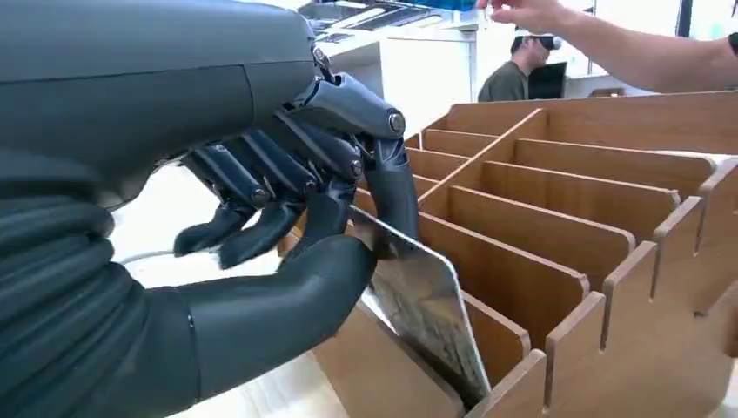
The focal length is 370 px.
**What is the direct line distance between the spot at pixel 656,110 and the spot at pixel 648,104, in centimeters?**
approx 0.5 centimeters

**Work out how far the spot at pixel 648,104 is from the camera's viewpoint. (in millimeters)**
It's about 196 millimeters away.

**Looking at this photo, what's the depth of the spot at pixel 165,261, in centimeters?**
It's 40.1 centimeters away.

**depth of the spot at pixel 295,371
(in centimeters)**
It's about 22.1 centimeters away.

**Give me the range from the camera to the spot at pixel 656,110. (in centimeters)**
19.3 centimeters, roughly.

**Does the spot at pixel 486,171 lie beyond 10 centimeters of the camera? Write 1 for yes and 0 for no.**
1

